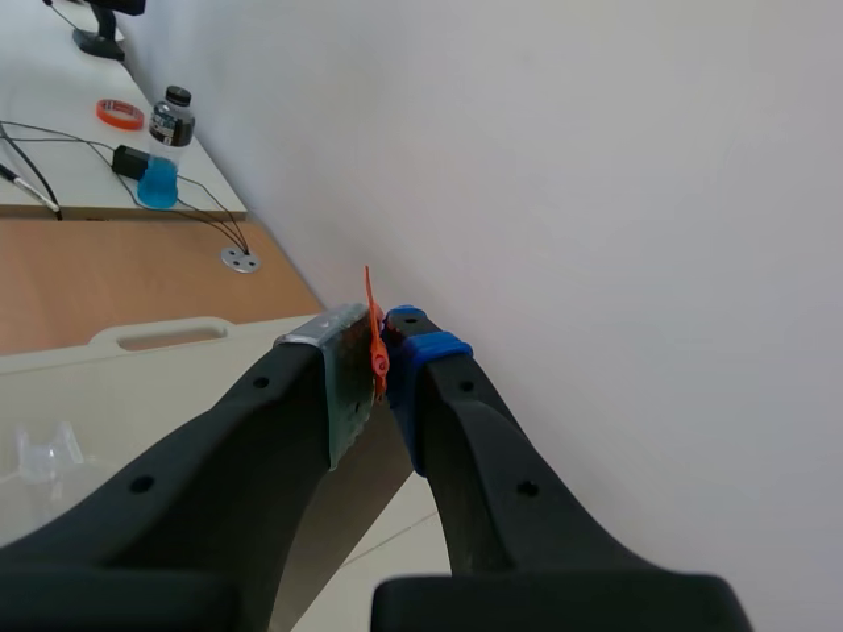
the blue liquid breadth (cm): 6
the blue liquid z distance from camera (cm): 95
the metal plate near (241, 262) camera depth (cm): 99
